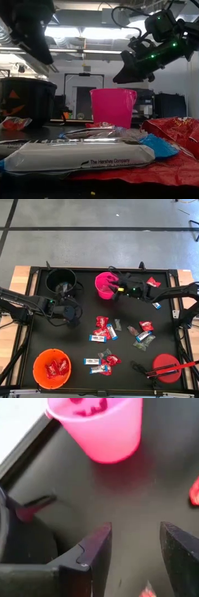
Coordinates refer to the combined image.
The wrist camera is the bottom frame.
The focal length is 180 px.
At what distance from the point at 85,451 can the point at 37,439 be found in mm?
137

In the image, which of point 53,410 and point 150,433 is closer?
point 53,410

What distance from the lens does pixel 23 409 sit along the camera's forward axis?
2.00 metres

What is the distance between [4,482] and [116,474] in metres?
0.23

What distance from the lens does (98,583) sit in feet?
0.23

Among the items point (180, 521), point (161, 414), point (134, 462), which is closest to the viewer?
point (180, 521)

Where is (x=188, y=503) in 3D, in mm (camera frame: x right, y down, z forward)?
(131, 9, 254)

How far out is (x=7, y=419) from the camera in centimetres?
200.2

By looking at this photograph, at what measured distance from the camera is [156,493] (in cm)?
27.6

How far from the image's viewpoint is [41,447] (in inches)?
15.66

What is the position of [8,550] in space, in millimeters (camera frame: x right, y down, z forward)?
(-77, 45, 157)

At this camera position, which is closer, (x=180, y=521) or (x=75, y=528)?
(x=180, y=521)

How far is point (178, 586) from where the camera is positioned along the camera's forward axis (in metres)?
0.08

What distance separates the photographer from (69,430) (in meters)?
0.26

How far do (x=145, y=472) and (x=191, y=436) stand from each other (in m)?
0.10

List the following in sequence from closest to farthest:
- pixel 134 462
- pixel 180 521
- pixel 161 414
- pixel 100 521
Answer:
pixel 180 521
pixel 100 521
pixel 134 462
pixel 161 414

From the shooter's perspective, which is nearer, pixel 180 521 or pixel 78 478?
pixel 180 521

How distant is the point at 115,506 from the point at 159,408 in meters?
0.22

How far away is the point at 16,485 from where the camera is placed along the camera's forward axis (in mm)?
371

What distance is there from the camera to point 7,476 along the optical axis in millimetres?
376

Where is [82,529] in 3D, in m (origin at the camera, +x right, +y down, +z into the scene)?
(-0.027, 0.051, 0.288)

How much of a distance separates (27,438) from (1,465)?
7.8 centimetres

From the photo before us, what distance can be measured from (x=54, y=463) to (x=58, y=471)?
23 millimetres
